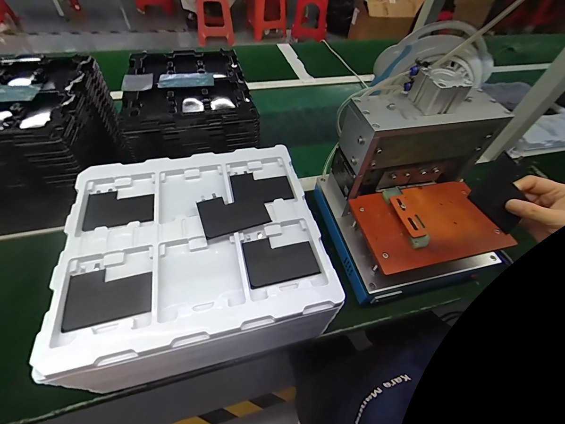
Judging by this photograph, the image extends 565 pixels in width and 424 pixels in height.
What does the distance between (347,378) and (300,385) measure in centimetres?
10.0

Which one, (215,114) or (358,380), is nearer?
(215,114)

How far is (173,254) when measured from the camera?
13.39 inches

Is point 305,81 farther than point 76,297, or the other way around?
point 305,81

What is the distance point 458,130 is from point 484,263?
9.29 inches

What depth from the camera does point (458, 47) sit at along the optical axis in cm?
52.5

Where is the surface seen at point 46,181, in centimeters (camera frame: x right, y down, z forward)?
(-37.3, -4.8, 42.8)

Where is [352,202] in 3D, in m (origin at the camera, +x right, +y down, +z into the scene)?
(0.115, -0.016, 0.446)

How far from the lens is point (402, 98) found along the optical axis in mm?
398

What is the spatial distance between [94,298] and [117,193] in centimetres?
15.8

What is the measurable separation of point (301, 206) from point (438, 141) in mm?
225

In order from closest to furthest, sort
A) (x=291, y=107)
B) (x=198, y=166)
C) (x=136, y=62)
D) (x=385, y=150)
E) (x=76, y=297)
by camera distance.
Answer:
(x=76, y=297)
(x=385, y=150)
(x=198, y=166)
(x=136, y=62)
(x=291, y=107)

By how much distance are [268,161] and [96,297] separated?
0.296 m

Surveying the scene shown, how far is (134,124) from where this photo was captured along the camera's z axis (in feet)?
1.367

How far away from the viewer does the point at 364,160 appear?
0.394m

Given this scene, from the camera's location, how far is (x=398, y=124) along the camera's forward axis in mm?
359

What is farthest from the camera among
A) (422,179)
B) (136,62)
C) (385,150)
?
(136,62)

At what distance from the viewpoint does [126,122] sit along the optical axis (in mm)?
415

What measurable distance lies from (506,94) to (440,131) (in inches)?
32.05

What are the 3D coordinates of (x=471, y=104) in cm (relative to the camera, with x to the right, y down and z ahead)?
(28.4, -16.2, 40.6)

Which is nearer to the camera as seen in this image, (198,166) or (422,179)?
(198,166)

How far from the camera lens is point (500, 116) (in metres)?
0.392

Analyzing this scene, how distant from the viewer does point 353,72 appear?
0.971 m
